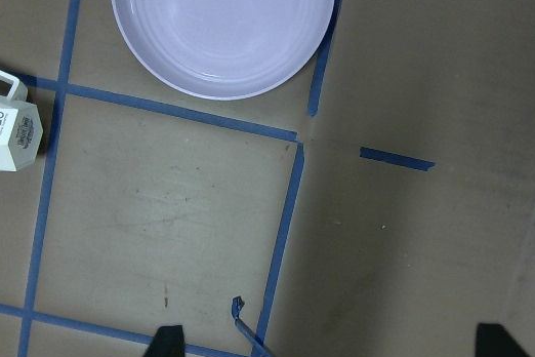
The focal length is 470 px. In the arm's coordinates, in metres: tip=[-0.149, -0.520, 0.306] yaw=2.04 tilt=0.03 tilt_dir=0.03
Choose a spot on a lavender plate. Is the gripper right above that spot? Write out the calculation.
Lavender plate: at (222, 1)
Where the gripper would land: (312, 174)
Gap right in the image ~ -0.083 m
Gap up in the image ~ 0.165 m
Image right, in the arm's axes = (cos(yaw), sin(yaw)) = (cos(2.04), sin(2.04)) = (-0.452, 0.892)
Image up, in the arm's axes = (-sin(yaw), cos(yaw)) = (-0.892, -0.452)
Move = gap right * image right + gap up * image up = -0.083 * (-0.452, 0.892) + 0.165 * (-0.892, -0.452) = (-0.110, -0.149) m
Goal = tip + move = (-0.149, -0.520) + (-0.110, -0.149) = (-0.259, -0.669) m
Length of the move = sqrt((-0.110)**2 + (-0.149)**2) = 0.185 m
Lined up (within 0.02 m)? 0.185 >= 0.02, so no
